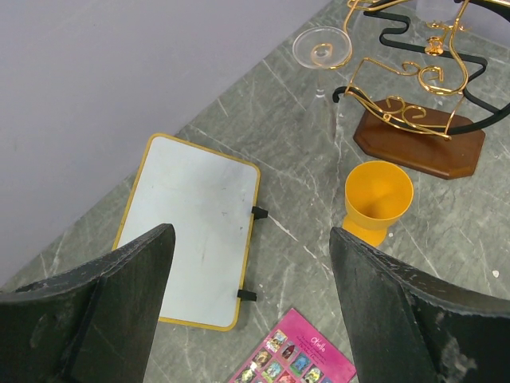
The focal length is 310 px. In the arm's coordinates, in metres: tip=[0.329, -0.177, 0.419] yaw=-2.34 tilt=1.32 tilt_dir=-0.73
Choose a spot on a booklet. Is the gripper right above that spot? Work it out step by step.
Booklet: at (295, 354)
Spot straight below the gripper: (302, 312)
Gap right in the image ≈ -0.014 m
Gap up in the image ≈ -0.061 m
Image right, in the arm's axes = (cos(yaw), sin(yaw)) = (cos(-2.34), sin(-2.34)) = (-0.696, -0.718)
Image up, in the arm's axes = (-sin(yaw), cos(yaw)) = (0.718, -0.696)
Move = gap right × image right + gap up × image up = -0.014 × (-0.696, -0.718) + (-0.061) × (0.718, -0.696) = (-0.034, 0.053) m
Target = tip + move = (0.329, -0.177) + (-0.034, 0.053) = (0.295, -0.124) m
Distance to move = √((-0.034)² + 0.053²) = 0.063 m
Lined up (within 0.02 m)? 0.063 ≥ 0.02, so no
